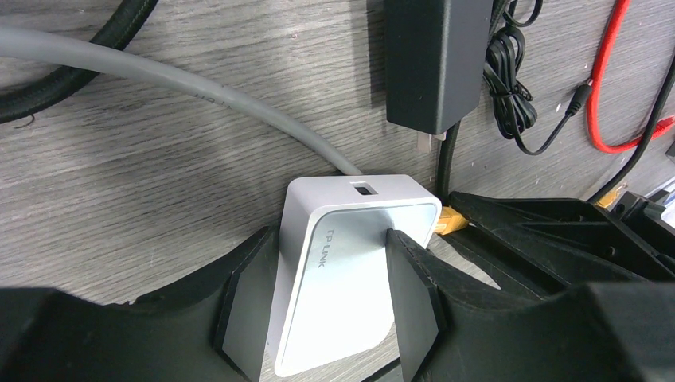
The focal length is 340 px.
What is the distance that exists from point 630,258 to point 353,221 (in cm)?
13.3

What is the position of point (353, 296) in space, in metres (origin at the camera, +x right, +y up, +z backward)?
(0.008, -0.049, -0.160)

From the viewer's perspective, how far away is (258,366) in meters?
0.109

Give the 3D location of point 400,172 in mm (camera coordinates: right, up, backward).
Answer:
(32, 10, -176)

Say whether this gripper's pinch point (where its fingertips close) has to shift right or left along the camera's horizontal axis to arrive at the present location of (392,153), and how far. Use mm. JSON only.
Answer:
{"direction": "right", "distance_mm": 30}

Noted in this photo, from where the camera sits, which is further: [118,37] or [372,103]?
[372,103]

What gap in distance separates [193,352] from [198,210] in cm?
7.5

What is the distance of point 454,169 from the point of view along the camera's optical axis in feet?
0.657

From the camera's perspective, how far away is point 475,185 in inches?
8.69

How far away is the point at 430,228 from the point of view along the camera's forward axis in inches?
6.29

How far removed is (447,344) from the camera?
6.6 centimetres

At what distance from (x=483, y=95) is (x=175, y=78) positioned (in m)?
0.150

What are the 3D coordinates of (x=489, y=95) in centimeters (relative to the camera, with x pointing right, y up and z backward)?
(8.1, 5.2, -18.4)

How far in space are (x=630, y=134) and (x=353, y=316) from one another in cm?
33.6

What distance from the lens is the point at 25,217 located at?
0.099 meters

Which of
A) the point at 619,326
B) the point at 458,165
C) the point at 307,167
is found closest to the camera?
the point at 619,326

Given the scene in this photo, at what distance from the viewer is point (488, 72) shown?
0.163 m

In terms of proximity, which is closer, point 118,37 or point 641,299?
point 641,299

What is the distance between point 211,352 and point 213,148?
0.071 m

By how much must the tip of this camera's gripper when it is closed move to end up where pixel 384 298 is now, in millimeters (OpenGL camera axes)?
(27, -35, -24)

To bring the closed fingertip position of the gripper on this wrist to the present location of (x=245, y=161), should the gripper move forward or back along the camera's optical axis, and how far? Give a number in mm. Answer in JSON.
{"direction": "back", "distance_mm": 22}

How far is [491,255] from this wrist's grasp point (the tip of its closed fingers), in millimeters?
93

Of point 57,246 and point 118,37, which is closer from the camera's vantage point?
point 118,37

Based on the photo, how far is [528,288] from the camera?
0.169 m

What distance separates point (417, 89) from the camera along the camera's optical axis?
12.5 centimetres

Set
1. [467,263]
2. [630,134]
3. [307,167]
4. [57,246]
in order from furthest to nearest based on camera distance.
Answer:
[630,134] > [467,263] > [307,167] > [57,246]

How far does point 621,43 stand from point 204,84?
276mm
